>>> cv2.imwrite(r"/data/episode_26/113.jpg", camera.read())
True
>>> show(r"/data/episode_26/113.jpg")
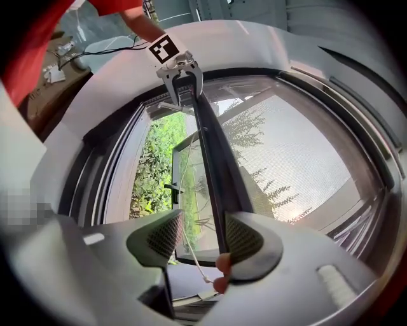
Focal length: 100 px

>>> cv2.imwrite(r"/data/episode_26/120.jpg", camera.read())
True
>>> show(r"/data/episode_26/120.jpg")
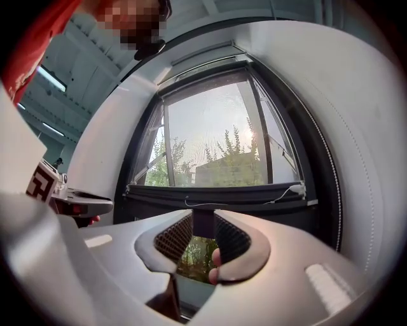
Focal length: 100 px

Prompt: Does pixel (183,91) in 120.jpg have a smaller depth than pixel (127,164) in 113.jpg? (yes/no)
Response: no

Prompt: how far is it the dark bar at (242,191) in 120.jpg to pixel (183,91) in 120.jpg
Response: around 75.1 cm

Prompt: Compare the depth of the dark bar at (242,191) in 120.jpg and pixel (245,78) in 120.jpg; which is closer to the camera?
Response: the dark bar at (242,191) in 120.jpg

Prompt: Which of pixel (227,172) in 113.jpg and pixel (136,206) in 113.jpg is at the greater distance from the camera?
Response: pixel (136,206) in 113.jpg

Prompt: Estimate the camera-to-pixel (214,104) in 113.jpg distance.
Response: around 49.7 cm

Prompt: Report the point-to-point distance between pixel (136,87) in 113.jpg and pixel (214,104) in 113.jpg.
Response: around 41.8 cm

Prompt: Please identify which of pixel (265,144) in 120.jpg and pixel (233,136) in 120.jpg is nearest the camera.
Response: pixel (265,144) in 120.jpg

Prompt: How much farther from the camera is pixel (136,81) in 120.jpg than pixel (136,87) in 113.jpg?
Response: 12.2 cm

